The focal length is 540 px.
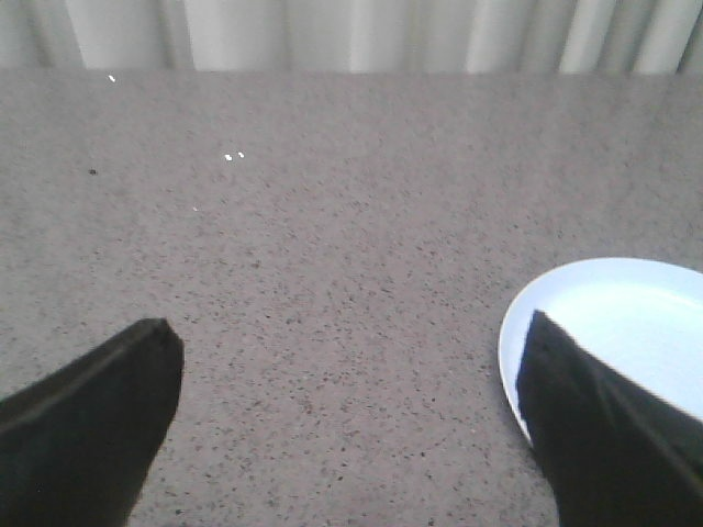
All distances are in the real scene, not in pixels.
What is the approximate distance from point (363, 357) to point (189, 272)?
5.51 inches

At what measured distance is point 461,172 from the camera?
46.8 centimetres

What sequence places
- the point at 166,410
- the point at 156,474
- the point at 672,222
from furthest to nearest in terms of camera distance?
the point at 672,222, the point at 156,474, the point at 166,410

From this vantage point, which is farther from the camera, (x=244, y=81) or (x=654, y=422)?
(x=244, y=81)

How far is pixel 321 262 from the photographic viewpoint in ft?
1.259

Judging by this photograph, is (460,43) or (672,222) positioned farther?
(460,43)

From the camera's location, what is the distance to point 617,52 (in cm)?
62.2

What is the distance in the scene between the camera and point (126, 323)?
0.343 m

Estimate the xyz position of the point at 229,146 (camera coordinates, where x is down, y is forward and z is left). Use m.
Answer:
(-0.086, 0.501, 0.115)

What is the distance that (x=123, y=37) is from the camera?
61.6 centimetres

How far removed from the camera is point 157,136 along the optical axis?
513mm

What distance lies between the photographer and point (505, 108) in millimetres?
556

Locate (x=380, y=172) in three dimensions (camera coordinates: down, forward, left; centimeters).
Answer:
(-5.8, 46.9, -2.5)

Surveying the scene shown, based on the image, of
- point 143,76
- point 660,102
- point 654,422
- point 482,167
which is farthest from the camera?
point 143,76

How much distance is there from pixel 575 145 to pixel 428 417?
1.053 feet

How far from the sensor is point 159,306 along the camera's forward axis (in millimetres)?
353

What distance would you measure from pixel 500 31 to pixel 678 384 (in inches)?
16.80

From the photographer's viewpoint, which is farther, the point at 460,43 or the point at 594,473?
the point at 460,43

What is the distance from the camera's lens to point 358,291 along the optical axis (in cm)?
36.3

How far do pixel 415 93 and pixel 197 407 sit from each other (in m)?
0.408

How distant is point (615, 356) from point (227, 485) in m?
0.232

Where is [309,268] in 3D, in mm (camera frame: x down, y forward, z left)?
(21, 380, 31)

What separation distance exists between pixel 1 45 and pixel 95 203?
0.338 meters
